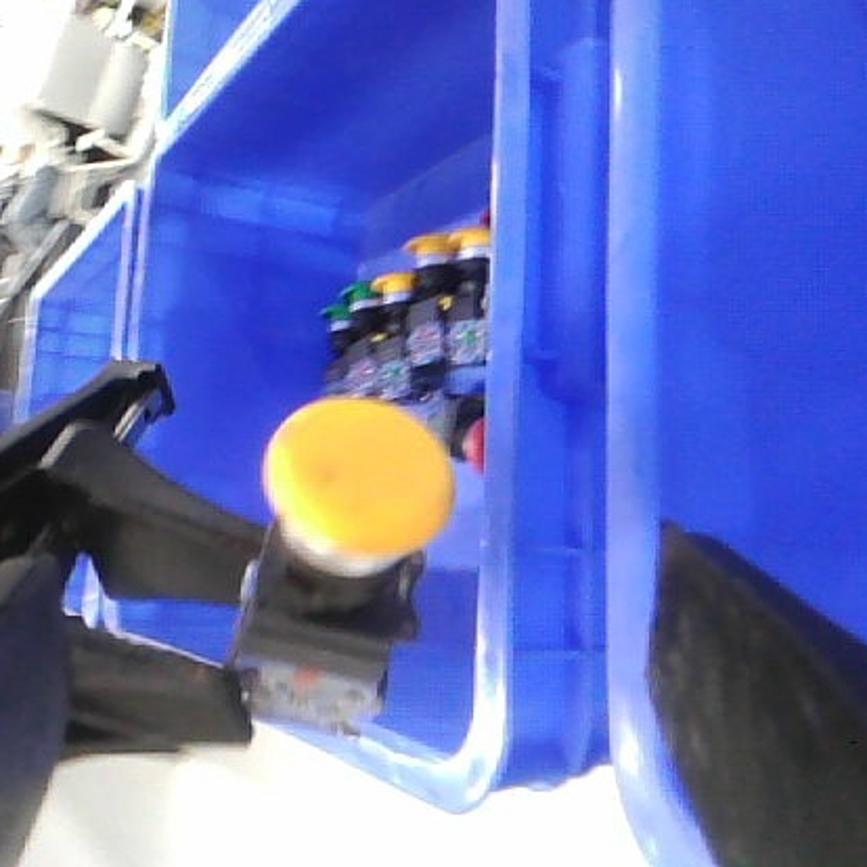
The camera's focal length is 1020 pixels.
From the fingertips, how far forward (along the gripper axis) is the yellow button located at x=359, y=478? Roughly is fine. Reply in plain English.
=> The gripper's remaining advance to be level with the yellow button located at x=359, y=478 is 7 cm.
